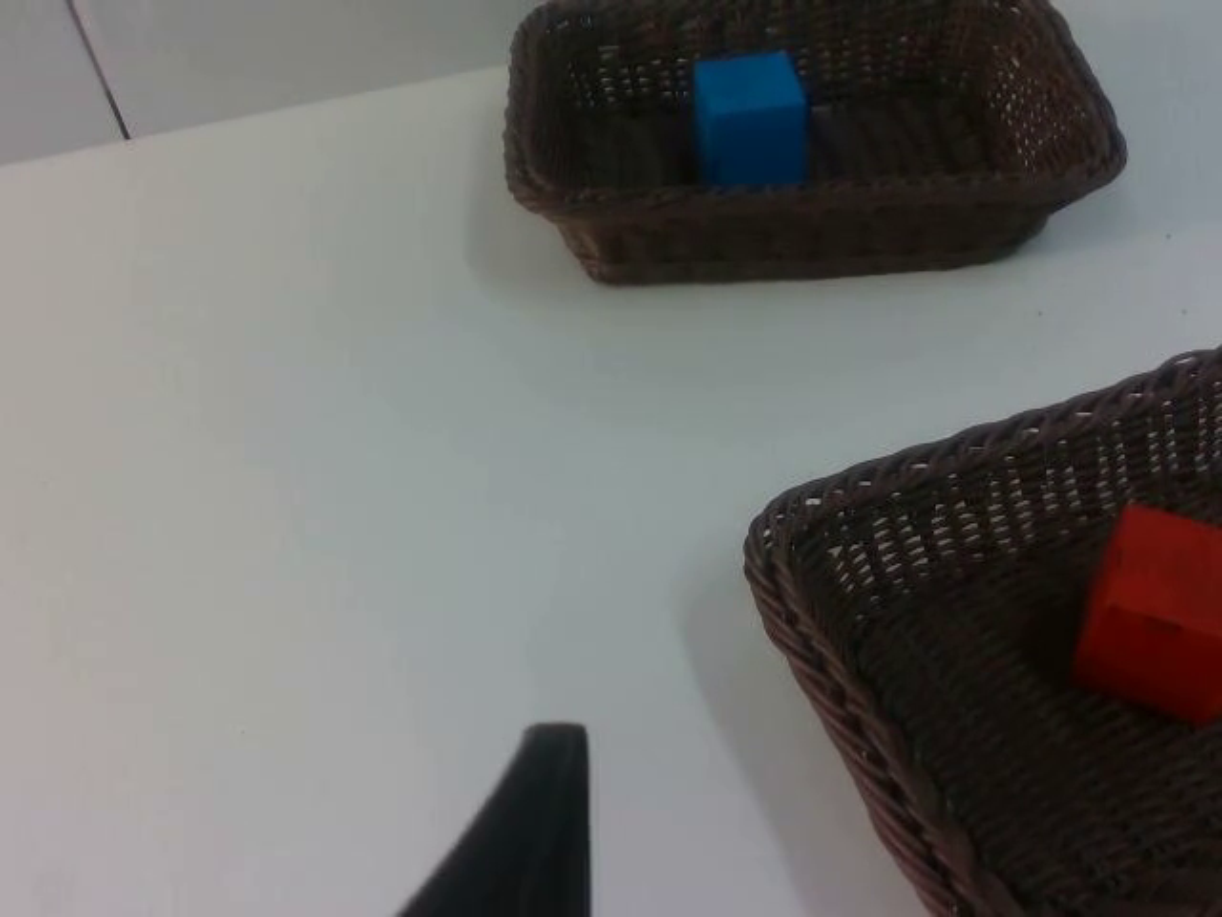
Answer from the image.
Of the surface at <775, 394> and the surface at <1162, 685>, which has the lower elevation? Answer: It's the surface at <775, 394>.
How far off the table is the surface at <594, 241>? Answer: It's 0.038 m up.
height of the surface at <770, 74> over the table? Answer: Its height is 0.069 m.
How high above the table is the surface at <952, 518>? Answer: Its height is 0.035 m.
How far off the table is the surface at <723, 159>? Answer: Its height is 0.043 m.
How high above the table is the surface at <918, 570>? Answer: Its height is 0.018 m.
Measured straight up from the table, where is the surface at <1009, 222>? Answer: Its height is 0.038 m.
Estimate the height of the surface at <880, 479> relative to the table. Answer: It's 0.059 m up.
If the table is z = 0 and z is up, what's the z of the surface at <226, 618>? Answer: It's 0.000 m up.
